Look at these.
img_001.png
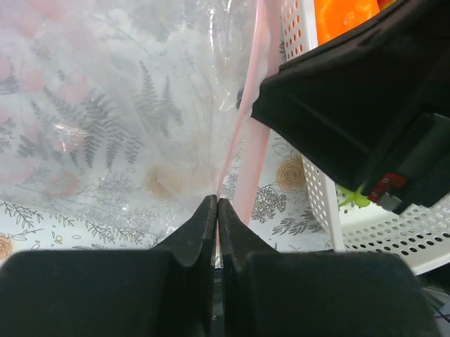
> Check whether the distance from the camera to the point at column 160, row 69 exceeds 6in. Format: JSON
{"result": true}
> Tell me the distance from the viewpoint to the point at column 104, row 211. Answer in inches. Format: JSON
{"result_in": 11.1}
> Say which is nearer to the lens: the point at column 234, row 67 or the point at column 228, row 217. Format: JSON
{"result": "point at column 228, row 217"}
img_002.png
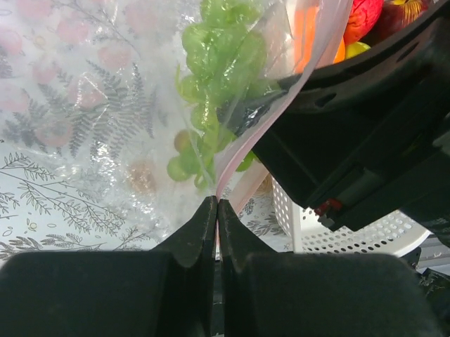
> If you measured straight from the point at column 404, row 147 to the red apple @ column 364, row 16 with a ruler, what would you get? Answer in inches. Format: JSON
{"result_in": 9.5}
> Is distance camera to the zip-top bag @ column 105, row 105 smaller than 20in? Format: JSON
{"result": true}
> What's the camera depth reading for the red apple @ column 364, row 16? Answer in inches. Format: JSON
{"result_in": 10.9}
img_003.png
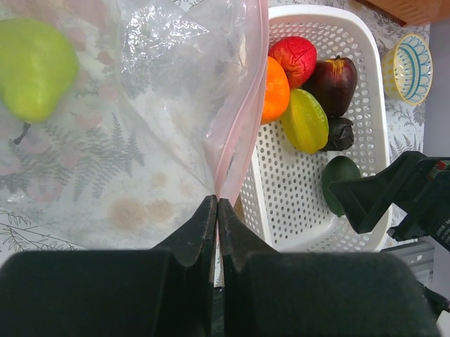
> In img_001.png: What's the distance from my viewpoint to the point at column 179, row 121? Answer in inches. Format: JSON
{"result_in": 11.0}
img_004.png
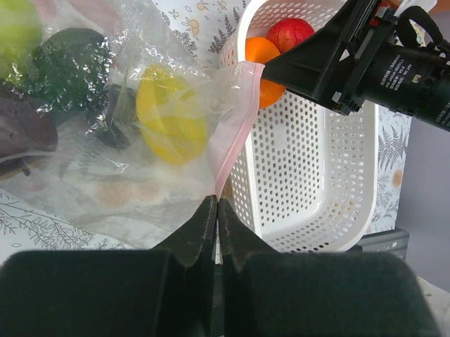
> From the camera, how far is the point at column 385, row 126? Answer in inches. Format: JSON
{"result_in": 22.2}
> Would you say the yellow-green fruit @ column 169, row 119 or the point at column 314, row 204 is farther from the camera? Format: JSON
{"result": "point at column 314, row 204"}
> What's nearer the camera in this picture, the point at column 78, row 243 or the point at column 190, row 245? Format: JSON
{"result": "point at column 190, row 245"}
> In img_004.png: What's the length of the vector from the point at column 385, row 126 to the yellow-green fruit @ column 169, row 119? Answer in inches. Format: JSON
{"result_in": 19.3}
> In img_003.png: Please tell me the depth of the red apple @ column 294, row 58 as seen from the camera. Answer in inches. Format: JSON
{"result_in": 13.7}
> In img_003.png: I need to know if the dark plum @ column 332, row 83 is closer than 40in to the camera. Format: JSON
{"result": true}
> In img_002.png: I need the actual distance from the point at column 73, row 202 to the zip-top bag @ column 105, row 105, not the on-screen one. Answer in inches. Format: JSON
{"result_in": 4.2}
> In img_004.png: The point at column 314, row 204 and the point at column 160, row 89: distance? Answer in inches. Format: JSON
{"result_in": 13.7}
